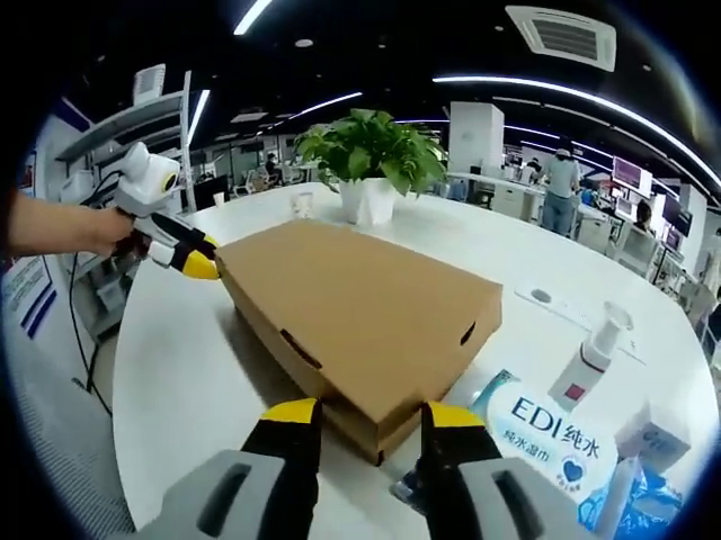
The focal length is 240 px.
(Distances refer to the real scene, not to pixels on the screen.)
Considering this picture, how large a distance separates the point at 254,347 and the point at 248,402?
7.5cm

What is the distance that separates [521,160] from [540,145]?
78.1 centimetres

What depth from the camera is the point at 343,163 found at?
1.655ft

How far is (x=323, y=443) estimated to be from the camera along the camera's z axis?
0.512 ft

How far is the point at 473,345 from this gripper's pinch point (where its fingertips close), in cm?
6.1

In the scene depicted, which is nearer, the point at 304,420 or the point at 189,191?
the point at 304,420

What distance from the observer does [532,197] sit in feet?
8.11

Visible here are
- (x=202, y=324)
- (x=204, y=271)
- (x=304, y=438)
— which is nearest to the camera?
(x=304, y=438)

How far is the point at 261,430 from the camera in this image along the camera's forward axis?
0.07 m

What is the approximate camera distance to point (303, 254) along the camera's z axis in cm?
21.2

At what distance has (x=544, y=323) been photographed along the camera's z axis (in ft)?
0.89

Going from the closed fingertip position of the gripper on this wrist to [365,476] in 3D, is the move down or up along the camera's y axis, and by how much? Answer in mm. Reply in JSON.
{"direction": "down", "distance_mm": 78}

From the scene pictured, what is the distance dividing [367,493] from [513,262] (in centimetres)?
47.7

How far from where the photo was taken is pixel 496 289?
0.16 m

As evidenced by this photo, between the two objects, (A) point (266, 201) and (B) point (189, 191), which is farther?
(B) point (189, 191)

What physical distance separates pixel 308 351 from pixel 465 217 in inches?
29.70

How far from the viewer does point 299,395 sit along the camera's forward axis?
0.20 meters

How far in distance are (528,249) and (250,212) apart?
98.8cm

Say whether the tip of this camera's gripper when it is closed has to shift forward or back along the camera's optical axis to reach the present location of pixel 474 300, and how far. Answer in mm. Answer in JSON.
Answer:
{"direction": "forward", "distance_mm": 25}

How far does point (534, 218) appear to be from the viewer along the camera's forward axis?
2.68 m

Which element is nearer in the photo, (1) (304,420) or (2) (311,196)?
(1) (304,420)

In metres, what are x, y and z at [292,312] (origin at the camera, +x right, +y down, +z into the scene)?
(-0.049, 0.013, 0.142)

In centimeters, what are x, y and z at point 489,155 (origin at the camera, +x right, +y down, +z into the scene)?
(254.8, -293.7, 405.9)

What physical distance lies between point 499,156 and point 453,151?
3.725ft

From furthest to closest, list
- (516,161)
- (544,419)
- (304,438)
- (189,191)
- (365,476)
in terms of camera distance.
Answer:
(516,161), (189,191), (365,476), (544,419), (304,438)

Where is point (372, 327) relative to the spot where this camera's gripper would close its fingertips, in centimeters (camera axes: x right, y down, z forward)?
(-1.1, -3.5, 0.3)

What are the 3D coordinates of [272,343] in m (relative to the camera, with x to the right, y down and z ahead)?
(-0.067, 0.035, 0.149)
